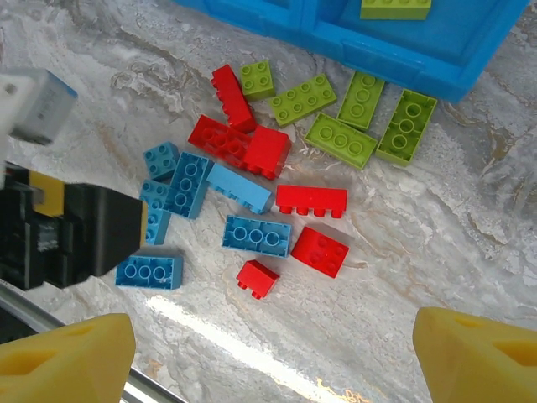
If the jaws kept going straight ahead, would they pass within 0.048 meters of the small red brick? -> no
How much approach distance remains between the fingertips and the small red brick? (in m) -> 0.170 meters
